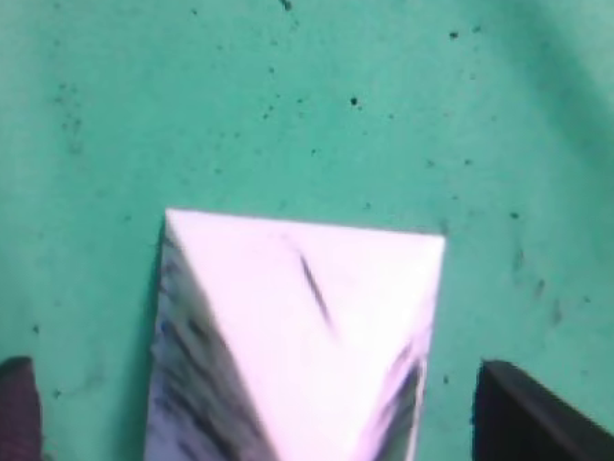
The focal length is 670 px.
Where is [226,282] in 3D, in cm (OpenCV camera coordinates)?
(-1.6, 1.0, 13.3)

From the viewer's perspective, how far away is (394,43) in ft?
0.474

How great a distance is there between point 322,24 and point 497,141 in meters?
0.046

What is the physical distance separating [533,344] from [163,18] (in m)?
0.109

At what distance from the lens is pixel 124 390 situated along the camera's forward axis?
0.152 meters

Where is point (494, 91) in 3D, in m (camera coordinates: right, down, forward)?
(0.040, -0.030, 0.148)

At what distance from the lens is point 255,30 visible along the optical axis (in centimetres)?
14.1

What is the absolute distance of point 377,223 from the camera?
150 millimetres

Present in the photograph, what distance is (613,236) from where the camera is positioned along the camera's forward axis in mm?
155

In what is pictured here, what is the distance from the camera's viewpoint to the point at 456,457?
0.161m

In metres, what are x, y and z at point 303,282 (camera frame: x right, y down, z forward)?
(-0.001, 0.010, 0.135)

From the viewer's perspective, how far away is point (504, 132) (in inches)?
5.89

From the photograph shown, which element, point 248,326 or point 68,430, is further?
point 68,430

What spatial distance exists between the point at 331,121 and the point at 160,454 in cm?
8.2

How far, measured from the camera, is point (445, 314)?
0.508 ft

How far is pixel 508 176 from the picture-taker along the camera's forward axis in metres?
0.151

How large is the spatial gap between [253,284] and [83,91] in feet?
0.182

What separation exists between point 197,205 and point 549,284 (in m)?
0.080

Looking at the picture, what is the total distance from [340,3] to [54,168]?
0.071 meters

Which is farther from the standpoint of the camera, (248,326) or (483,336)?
(483,336)
